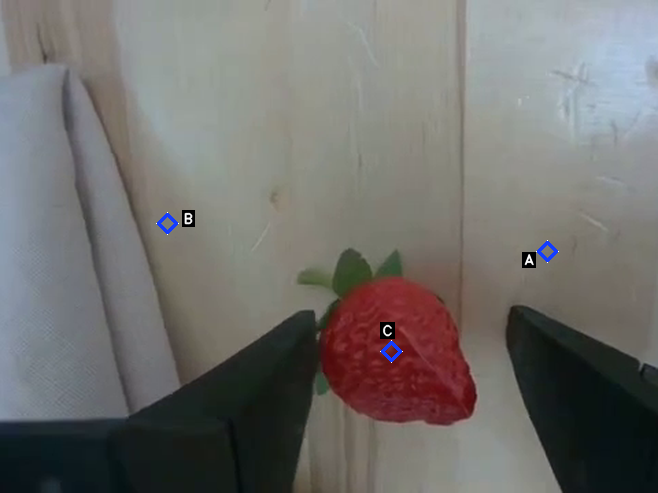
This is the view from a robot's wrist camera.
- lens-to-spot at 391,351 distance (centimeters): 8.9
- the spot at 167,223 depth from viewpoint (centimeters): 13.6
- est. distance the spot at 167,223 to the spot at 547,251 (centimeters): 10.5
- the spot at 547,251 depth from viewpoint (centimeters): 10.2
